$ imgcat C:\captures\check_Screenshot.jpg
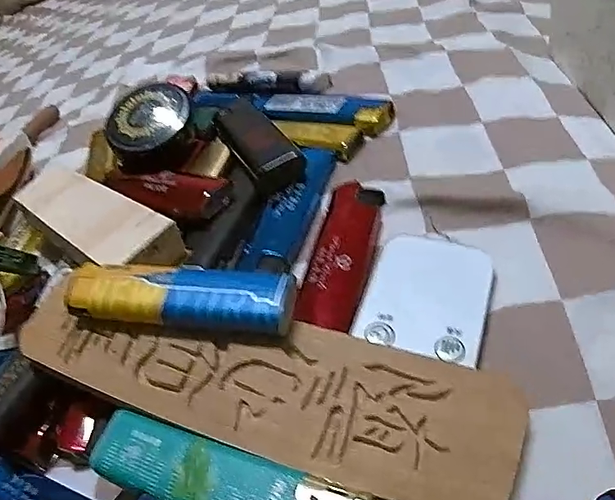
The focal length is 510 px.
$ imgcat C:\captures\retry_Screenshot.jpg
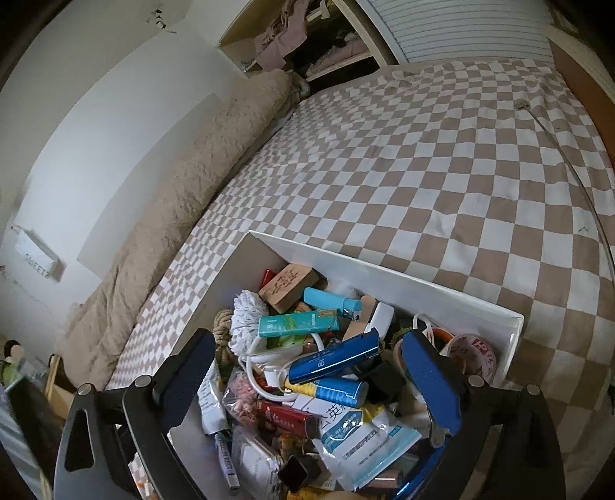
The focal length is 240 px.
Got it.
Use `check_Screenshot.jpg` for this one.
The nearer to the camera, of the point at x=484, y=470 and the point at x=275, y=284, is the point at x=484, y=470.
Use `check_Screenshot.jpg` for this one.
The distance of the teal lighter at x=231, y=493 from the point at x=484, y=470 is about 6.2 centimetres.
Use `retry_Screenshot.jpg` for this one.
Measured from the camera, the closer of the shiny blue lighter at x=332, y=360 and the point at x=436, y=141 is the shiny blue lighter at x=332, y=360.
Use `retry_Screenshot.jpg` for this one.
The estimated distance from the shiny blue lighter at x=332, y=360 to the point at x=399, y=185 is 28.7 centimetres.
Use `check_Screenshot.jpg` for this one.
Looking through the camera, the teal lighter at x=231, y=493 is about 11.0 centimetres away.
